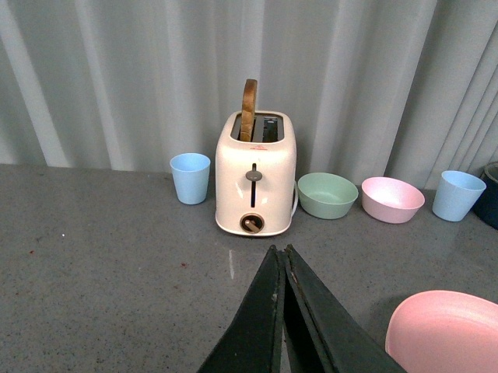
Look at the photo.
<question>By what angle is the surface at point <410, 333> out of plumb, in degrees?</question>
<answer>About 55°.</answer>
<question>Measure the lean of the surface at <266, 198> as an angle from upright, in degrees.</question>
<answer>About 1°.</answer>
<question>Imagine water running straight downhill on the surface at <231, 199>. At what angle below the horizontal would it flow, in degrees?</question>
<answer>About 88°.</answer>
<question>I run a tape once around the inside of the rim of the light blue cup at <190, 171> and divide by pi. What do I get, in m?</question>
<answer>About 0.07 m.</answer>
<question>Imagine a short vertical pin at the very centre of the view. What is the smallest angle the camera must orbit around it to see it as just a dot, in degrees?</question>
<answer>About 60°.</answer>
